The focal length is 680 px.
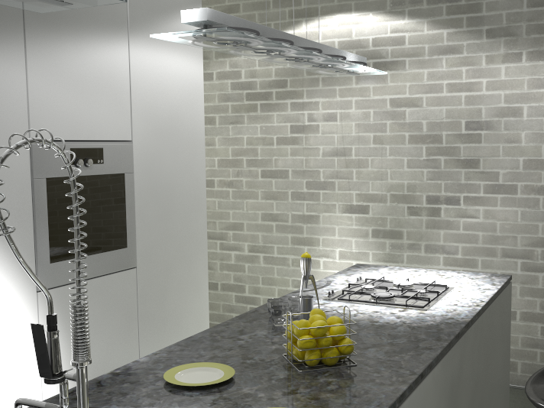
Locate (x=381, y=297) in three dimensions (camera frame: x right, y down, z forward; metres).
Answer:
(0.49, 0.42, 2.99)

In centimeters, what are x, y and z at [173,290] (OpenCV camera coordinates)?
(-59, 52, 412)

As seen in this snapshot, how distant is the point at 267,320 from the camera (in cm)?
276

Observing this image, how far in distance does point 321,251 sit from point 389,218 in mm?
619

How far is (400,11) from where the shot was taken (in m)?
4.80

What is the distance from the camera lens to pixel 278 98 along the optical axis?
5324mm

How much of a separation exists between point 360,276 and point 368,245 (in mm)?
1627

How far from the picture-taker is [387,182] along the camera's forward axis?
16.2ft

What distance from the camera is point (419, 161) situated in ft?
15.8

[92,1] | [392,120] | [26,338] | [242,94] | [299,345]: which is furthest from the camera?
[242,94]

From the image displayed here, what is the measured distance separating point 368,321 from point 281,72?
300cm

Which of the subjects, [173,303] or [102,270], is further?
[173,303]

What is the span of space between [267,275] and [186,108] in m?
1.83

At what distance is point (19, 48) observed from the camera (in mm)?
3077

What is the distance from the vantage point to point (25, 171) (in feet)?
10.2

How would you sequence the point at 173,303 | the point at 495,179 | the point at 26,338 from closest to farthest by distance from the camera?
the point at 26,338 → the point at 173,303 → the point at 495,179

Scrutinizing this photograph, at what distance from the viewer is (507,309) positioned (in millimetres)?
3515

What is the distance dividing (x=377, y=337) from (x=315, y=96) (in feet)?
9.81

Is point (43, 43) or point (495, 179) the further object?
point (495, 179)

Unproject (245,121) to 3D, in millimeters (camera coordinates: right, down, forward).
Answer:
(-210, -666, 5479)

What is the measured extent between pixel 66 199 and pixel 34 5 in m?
1.73

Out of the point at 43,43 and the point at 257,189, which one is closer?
the point at 43,43

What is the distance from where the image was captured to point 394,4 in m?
4.81
